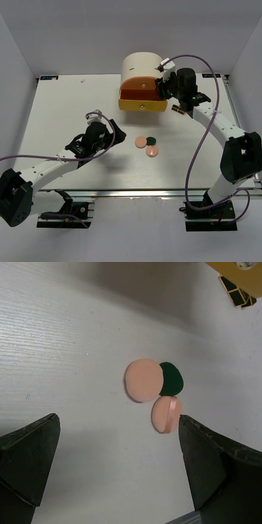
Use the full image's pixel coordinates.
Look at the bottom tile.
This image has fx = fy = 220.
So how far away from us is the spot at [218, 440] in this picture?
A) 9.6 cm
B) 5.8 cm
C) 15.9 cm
A
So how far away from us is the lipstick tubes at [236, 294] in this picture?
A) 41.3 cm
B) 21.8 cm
A
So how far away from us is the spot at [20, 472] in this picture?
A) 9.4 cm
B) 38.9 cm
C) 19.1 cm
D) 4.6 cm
A
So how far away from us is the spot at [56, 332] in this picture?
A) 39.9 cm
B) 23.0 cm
B
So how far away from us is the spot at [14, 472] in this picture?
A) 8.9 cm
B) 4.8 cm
A
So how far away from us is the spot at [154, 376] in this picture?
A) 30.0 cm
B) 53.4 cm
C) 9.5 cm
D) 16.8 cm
A
